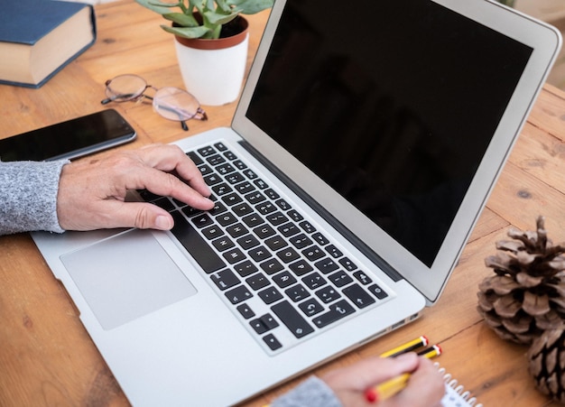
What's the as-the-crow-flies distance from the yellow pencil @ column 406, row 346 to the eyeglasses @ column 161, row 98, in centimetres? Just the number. 47.0
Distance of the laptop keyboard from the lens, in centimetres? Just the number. 82.7
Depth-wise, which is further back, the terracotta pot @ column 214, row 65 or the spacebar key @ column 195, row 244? terracotta pot
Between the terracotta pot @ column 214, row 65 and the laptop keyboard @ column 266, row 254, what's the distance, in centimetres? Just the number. 30.6
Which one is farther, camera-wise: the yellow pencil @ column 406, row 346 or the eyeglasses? eyeglasses
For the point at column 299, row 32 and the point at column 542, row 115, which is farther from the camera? point at column 542, row 115
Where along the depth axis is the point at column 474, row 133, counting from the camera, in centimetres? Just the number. 76.2
